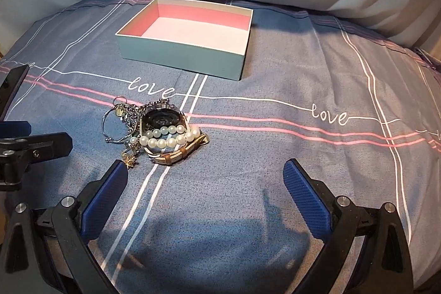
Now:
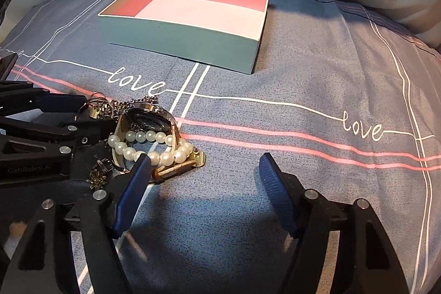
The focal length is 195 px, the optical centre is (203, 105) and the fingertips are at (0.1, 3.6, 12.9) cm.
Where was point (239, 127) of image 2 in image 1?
[233, 117]
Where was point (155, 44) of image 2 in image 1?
[163, 59]
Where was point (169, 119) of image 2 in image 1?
[180, 113]
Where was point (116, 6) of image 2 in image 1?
[128, 27]
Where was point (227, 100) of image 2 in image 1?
[222, 99]
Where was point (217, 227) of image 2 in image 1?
[224, 184]
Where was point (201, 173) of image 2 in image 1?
[208, 149]
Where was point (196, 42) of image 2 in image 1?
[196, 57]
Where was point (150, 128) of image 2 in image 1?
[166, 123]
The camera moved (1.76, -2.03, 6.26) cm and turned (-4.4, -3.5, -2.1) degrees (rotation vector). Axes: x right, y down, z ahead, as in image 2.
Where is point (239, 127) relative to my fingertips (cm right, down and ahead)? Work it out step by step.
In image 1: (233, 117)
Lens distortion: small
Corrected for the turn = (233, 117) rotated by (4.4, 3.5, 2.1) degrees = (245, 103)
Disparity in y = 103 - 127 = -24 px
Pixels from centre = 103 - 105 = -2 px
Depth = (focal length * move down - pixels from centre * move ahead) / disparity = (195 * (-2.03) - (-2) * 6.26) / (-24) = (-395.85 - (-12.52)) / (-24) = -383.33 / (-24) = 16.0 cm
Right of the camera = (x - centre x) * depth / focal length = (239 - 203) * 16.0 / 195 = 3.0 cm
Down from the camera = (y - centre y) * depth / focal length = (127 - 105) * 16.0 / 195 = 1.8 cm
Offset = (right, down, depth) - fingertips = (3.0, 1.8, 16.0) - (0.1, 3.6, 12.9) = (2.9, -1.8, 3.1) cm
Between the fingers? no
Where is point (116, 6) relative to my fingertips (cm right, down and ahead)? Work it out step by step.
In image 1: (128, 27)
Lens distortion: too large to triangulate
Depth by eye ≈ 22.2 cm
Right of the camera ≈ -12.0 cm
Down from the camera ≈ -13.4 cm
Offset = (right, down, depth) - fingertips = (-12.0, -13.4, 22.2) - (0.1, 3.6, 12.9) = (-12.1, -17.0, 9.3) cm
Between the fingers? no
